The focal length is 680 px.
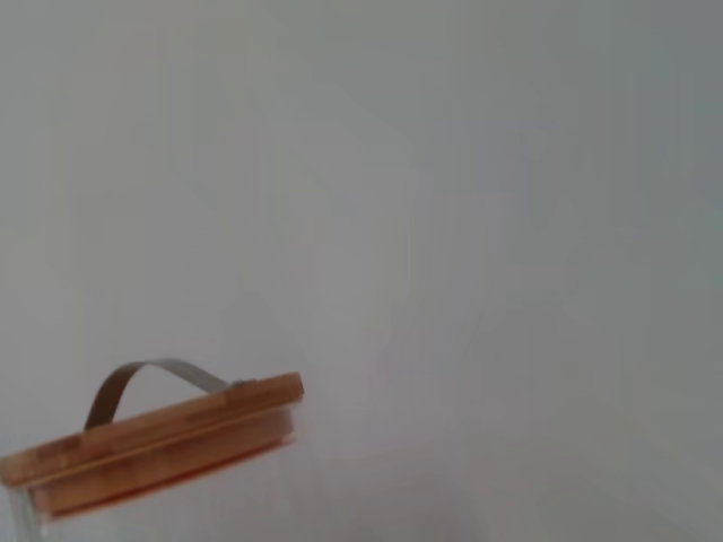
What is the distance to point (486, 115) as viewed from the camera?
0.441 meters

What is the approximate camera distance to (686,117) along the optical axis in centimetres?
41.0

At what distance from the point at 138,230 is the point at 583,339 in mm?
318

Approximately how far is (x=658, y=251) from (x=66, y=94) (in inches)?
17.21

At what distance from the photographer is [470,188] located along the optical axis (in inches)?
17.32

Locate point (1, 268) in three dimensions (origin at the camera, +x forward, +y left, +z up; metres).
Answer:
(0.528, 0.281, 0.004)

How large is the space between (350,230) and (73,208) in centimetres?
21.8

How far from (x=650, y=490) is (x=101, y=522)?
0.969ft

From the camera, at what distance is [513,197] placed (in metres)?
0.432

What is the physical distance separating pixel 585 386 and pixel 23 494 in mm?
304

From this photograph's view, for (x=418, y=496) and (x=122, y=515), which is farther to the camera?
(x=418, y=496)

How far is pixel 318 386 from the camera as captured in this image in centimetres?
45.6

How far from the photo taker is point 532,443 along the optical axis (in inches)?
16.41

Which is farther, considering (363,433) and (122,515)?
(363,433)

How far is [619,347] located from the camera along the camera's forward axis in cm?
40.9

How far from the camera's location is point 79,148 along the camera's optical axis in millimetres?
520

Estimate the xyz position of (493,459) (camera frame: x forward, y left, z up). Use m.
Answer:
(0.422, -0.076, -0.115)

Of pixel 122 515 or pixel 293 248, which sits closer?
pixel 122 515

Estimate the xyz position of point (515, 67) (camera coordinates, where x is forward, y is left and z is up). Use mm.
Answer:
(439, -93, 131)

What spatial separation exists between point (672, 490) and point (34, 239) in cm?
47.0

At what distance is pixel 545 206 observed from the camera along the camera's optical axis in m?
0.427
